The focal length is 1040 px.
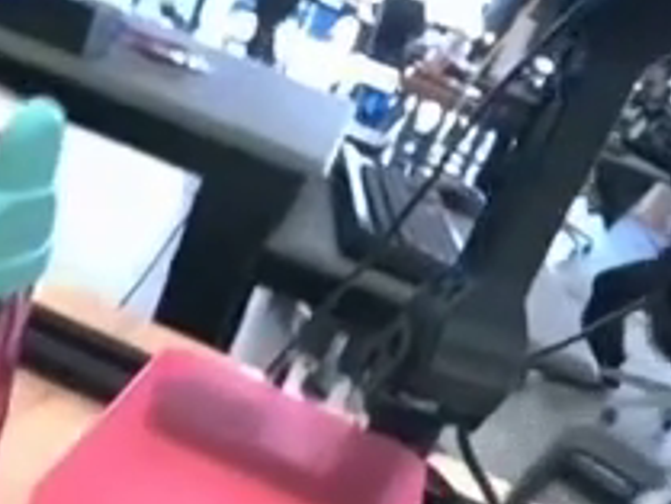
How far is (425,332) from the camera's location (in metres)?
0.688

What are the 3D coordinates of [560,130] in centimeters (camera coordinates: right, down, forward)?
(13.0, -7.0, 65.4)

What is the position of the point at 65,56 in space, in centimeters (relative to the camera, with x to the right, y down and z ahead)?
(-27.1, -19.5, 104.6)

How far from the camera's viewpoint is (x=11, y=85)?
1.029 meters

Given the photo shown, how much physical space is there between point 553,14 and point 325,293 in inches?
17.66

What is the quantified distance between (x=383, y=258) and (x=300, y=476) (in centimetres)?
35.1

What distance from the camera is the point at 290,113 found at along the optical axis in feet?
3.950

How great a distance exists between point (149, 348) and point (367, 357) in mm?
191

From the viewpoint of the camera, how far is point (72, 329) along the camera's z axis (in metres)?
0.748

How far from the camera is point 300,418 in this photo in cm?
69.3

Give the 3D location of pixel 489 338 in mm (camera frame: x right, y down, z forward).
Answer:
(97, 57, 685)

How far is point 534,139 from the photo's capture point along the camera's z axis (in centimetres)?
65.7

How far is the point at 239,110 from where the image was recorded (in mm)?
1108

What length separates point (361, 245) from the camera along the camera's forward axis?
1.058m

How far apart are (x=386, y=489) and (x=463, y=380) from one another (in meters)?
0.088

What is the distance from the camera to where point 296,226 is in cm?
108.3
